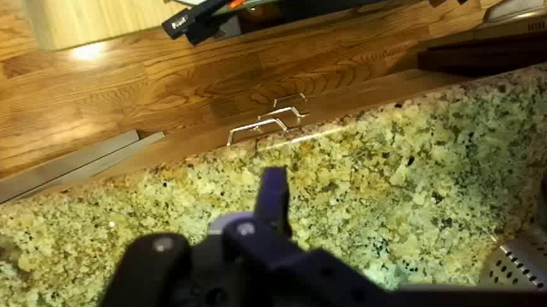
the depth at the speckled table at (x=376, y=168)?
52.2 centimeters

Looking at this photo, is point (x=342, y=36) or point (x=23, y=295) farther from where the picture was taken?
point (x=342, y=36)

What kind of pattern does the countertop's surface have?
It has a mottled, speckled pattern of yellowish, cream and dark flecks.

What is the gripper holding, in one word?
Nothing

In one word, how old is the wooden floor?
Unknown

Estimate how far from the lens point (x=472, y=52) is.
80.6 centimeters

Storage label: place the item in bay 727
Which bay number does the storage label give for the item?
Bay 727

